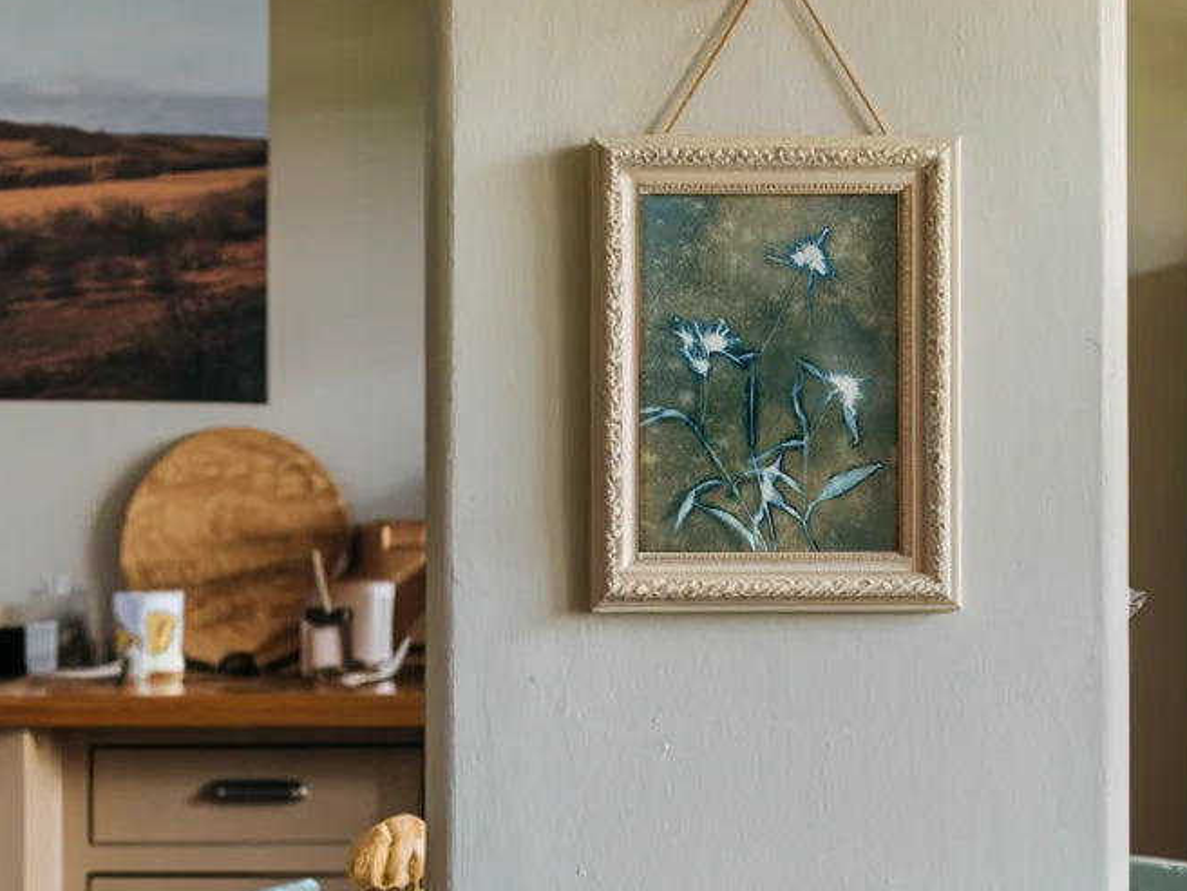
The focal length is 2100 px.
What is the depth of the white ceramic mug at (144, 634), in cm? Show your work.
Edge pixels: (147, 590), (147, 678)
Actual size ~ 16.2 cm
Size in pixels = 678 - 590 = 88 px
Depth = focal length * actual size / size in pixels = 2100 * 16.2 / 88 = 386.6 cm
